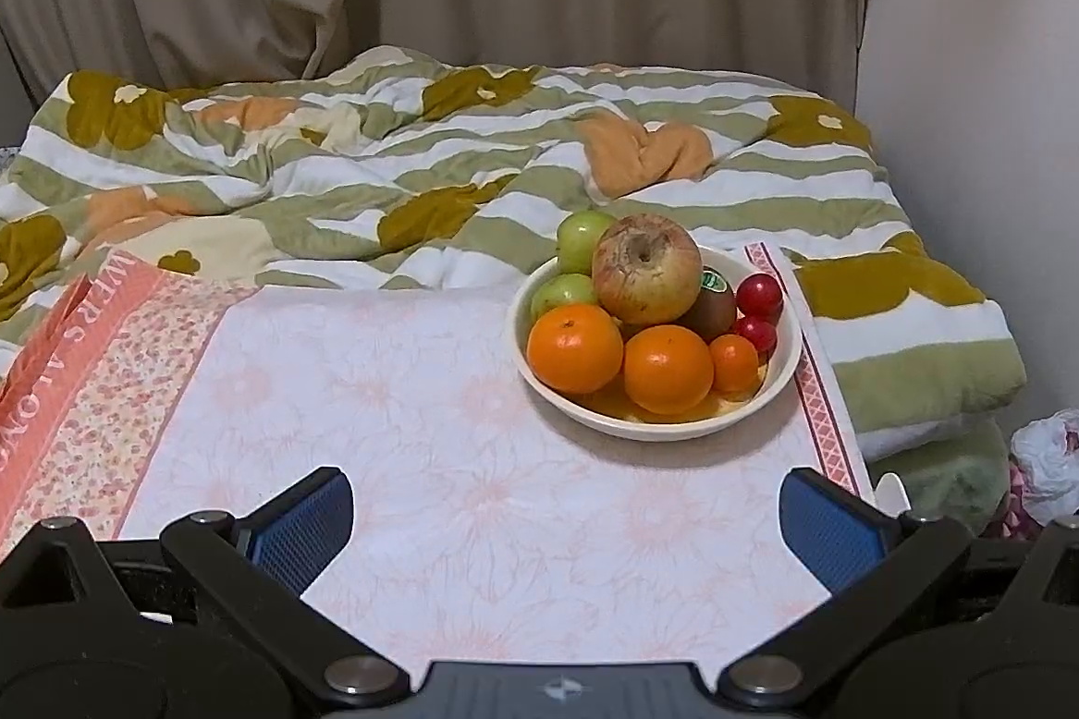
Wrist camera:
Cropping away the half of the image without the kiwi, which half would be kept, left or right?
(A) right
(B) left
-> A
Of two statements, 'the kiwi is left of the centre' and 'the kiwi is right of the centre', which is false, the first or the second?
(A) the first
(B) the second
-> A
